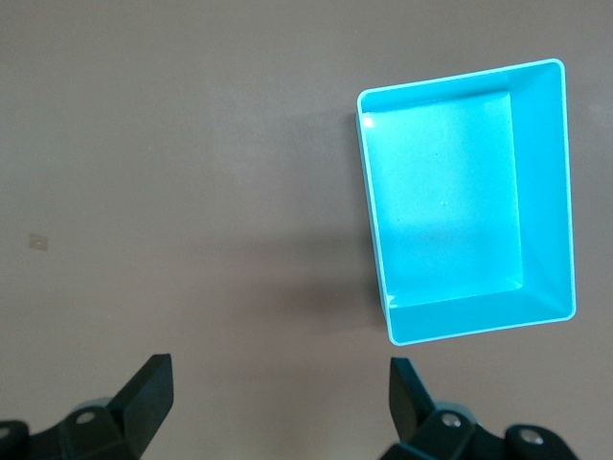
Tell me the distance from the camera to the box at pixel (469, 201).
Approximately 546 mm.
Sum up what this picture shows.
An empty bright blue rectangular bin sits on a plain greyish surface, with two black gripper fingers at the bottom edge.
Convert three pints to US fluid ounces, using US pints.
48 fluid ounces
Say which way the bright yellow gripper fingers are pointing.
The gripper fingers are black, not yellow, and they point up into the picture and inward.
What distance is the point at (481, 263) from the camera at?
Roughly 560 mm from the viewpoint.
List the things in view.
Blue bin, two black gripper fingers, greyish surface
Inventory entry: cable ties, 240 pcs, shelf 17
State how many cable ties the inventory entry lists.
The entry lists 240 pcs of cable ties.
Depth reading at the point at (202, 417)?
Roughly 602 mm from the viewpoint.
